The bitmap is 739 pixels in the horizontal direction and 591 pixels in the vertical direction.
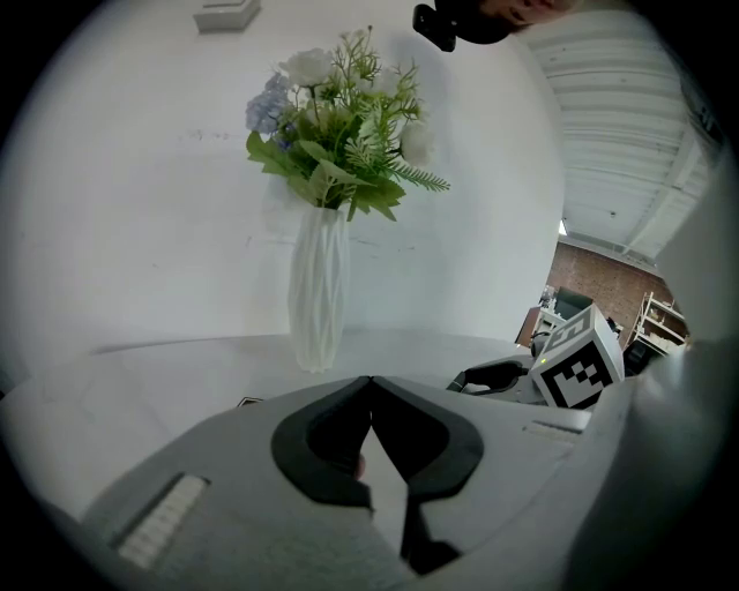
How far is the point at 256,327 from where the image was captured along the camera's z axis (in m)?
0.266

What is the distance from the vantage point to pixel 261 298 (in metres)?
0.254

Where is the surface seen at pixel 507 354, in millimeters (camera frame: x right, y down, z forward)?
(336, 146, 343)

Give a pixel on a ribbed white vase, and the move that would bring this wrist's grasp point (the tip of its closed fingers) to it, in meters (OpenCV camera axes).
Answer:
(318,294), offset (-0.061, -0.053, 0.067)

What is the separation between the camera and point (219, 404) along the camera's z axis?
14.3 centimetres

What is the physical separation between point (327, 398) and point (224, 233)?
0.260 m

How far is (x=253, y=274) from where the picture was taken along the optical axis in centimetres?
23.7

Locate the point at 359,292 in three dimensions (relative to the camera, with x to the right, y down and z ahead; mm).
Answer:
(-17, -4, 331)

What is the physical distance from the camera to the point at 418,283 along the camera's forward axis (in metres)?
0.390

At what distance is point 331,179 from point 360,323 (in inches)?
10.93

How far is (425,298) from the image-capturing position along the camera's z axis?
1.370 feet

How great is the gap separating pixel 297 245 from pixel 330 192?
0.213 feet

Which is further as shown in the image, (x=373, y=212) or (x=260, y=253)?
(x=373, y=212)

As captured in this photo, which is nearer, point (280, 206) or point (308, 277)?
point (308, 277)

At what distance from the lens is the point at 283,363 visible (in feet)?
0.763

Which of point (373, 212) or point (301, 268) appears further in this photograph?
point (373, 212)

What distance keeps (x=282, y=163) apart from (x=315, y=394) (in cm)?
20.0

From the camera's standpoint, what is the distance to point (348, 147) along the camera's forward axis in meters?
0.098
